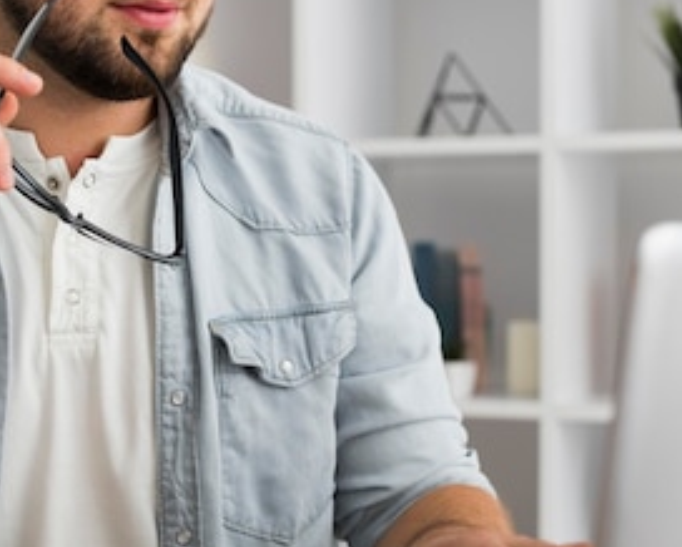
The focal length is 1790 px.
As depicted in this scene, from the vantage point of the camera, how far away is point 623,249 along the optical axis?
10.3 feet

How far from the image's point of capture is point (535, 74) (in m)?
3.20

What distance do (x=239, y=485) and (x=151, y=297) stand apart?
198mm

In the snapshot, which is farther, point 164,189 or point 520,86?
point 520,86

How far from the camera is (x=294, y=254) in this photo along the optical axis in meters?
1.74

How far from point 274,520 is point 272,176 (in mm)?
345

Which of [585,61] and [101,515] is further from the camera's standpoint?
[585,61]

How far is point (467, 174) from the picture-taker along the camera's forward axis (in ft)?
10.7

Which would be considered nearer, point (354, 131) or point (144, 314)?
point (144, 314)

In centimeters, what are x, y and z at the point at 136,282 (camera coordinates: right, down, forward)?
(-19, 1, 170)

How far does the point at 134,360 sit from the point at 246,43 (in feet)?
5.85

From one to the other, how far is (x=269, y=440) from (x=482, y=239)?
5.33ft

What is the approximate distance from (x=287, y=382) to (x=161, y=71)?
0.32 metres

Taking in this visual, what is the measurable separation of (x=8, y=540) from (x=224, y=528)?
0.20m

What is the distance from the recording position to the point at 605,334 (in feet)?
9.80

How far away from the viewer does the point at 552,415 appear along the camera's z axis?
2841 mm

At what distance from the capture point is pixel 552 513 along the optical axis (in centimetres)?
285

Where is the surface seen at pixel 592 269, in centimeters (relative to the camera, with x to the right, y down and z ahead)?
(42, -1, 300)

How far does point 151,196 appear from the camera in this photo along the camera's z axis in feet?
5.77

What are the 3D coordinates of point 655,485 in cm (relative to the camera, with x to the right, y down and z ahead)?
(13, 9, 76)

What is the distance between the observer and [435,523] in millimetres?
1501
